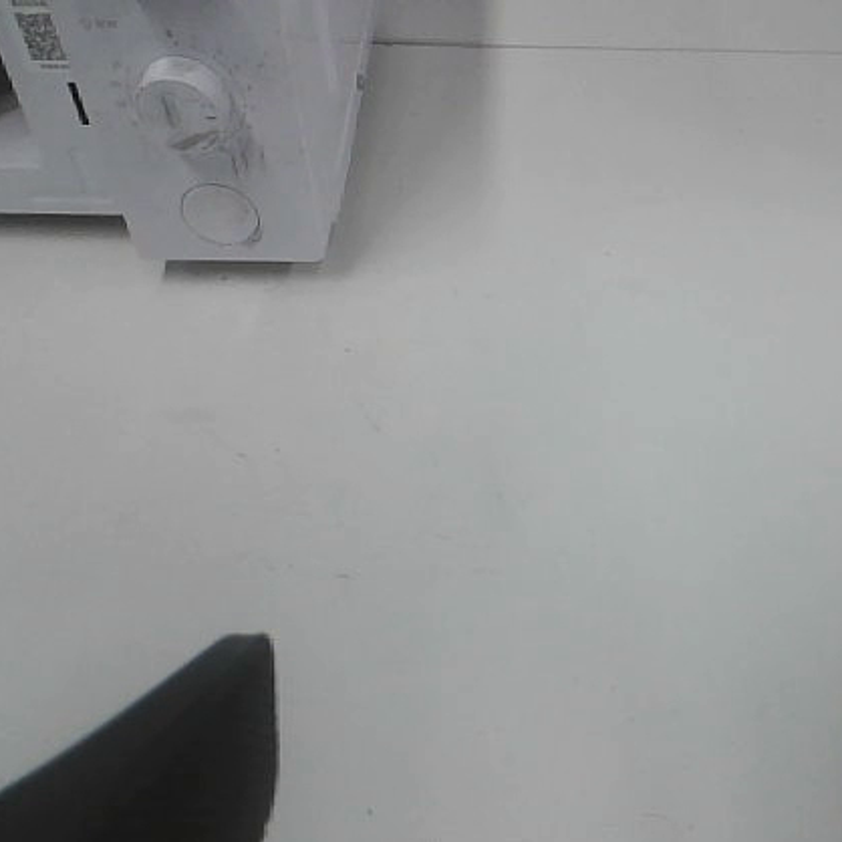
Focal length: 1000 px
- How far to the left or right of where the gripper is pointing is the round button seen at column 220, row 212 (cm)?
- left by 15.9 cm
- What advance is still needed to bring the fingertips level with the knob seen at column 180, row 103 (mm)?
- 348 mm
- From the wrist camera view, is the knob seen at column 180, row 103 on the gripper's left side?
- yes
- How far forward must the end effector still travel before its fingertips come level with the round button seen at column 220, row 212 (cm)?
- 39.5 cm
